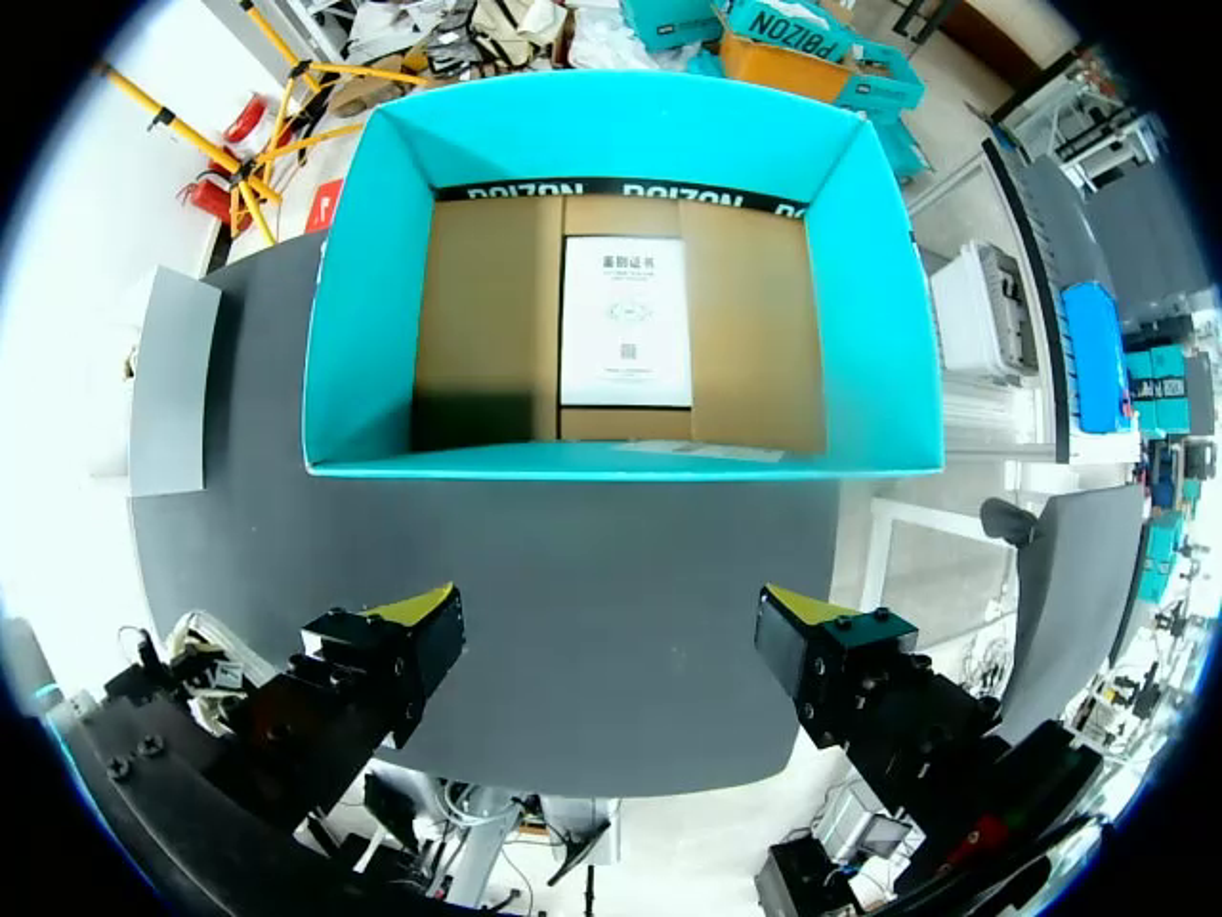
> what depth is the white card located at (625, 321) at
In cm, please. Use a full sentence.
The white card located at (625, 321) sits 34.8 cm from the camera.
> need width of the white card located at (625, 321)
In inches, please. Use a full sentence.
Edge to edge, the white card located at (625, 321) spans 4.5 in.
